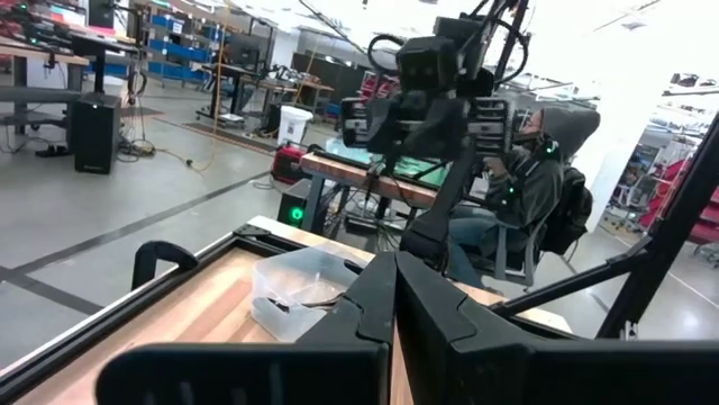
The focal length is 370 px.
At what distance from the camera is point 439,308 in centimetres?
6.9

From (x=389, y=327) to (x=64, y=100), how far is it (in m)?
3.956

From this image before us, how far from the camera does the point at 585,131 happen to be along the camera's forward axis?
1712mm

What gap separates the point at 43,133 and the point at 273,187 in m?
2.143

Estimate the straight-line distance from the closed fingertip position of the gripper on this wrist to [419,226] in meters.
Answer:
0.569

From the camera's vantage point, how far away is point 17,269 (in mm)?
1758

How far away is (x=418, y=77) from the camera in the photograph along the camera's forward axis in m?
0.379

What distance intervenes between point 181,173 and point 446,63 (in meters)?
3.665

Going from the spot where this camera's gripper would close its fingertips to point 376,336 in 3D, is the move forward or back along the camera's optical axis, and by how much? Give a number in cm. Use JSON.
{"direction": "back", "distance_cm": 5.1}

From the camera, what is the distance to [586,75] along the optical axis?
459.8cm

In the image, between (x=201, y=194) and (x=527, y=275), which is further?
(x=201, y=194)

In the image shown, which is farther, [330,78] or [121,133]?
[330,78]

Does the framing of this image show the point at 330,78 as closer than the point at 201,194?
No

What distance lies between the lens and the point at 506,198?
1794mm

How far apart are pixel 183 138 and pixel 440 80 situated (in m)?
4.892

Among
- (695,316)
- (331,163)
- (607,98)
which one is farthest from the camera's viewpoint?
(607,98)

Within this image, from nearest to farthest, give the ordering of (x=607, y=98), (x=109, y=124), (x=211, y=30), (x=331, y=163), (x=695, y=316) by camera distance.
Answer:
(x=331, y=163) < (x=109, y=124) < (x=695, y=316) < (x=607, y=98) < (x=211, y=30)

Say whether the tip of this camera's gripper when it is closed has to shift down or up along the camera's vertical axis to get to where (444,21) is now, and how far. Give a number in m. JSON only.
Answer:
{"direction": "up", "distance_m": 0.227}

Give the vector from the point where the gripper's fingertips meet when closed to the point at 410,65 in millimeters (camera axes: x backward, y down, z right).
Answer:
(-265, -163, 40)

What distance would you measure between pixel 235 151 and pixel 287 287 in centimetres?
441.7

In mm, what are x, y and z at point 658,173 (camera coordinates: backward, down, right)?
(-4886, -429, 4038)

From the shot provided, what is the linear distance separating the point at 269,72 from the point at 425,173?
4313 mm

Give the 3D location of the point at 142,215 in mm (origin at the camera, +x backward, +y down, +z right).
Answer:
(-2585, 72, -1572)

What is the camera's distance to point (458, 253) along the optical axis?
2.045 metres

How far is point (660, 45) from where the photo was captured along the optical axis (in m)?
4.207

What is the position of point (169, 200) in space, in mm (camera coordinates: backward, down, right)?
(-2910, -37, -1549)

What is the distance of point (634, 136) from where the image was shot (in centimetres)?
445.6
